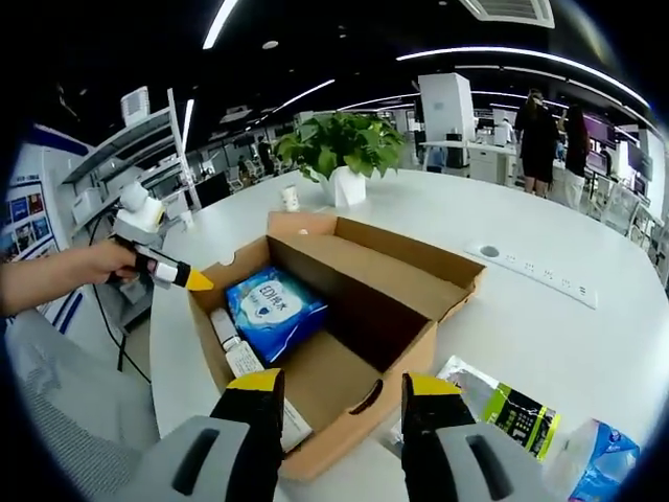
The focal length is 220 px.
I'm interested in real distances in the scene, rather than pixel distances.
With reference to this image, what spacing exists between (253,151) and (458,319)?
6.643 m

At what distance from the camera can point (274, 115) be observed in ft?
16.506

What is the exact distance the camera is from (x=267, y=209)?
0.820 meters

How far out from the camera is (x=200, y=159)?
460.2cm

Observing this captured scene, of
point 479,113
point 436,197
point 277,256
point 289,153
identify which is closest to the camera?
point 277,256

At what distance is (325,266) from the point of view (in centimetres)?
24.2

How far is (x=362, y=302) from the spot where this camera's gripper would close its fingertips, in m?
0.092

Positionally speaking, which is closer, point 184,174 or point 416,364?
point 416,364

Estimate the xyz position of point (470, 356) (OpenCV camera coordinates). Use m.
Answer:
(0.145, 0.098, 0.207)

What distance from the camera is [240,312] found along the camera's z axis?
28.2 cm

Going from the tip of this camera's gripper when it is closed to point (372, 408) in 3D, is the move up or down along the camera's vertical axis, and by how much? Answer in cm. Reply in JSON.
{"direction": "down", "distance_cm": 3.9}

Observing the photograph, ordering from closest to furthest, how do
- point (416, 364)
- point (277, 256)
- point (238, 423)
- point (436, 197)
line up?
point (238, 423)
point (416, 364)
point (277, 256)
point (436, 197)

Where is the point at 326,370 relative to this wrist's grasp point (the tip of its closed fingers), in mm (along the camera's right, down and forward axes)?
(-30, 57, 99)

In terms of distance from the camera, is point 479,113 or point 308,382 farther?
point 479,113

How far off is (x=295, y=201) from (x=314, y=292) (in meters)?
0.520

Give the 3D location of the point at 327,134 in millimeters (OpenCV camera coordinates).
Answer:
(-41, -361, 511)

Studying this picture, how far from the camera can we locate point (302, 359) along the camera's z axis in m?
0.244

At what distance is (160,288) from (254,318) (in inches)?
17.65

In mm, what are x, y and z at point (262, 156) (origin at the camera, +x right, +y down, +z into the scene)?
(-2237, -3152, 5292)

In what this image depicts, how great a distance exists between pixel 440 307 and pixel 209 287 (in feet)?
1.007

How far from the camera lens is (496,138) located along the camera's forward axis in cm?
352.0

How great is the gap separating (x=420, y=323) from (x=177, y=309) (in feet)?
1.529

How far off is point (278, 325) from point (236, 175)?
235.04 inches

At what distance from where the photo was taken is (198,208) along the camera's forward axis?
1.682 m

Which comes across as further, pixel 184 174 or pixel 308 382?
pixel 184 174

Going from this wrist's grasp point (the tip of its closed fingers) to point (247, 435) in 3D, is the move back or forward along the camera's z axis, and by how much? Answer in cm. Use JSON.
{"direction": "back", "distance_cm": 7.6}

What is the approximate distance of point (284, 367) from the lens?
0.774ft
